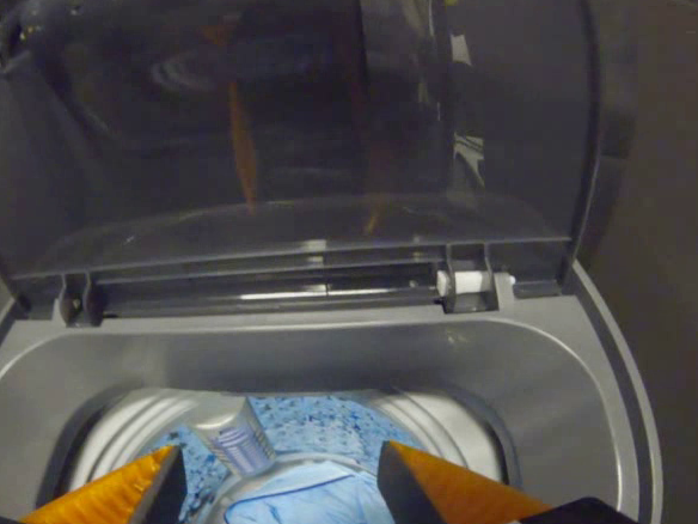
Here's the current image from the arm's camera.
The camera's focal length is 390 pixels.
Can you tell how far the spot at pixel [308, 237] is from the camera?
20.7 cm
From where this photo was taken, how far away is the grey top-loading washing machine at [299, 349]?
19.2 cm
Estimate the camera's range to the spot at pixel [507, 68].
15.4 cm
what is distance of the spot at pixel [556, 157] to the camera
18.9 cm
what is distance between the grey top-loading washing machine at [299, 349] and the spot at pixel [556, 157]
18.4 cm
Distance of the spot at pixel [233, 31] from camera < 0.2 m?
yes
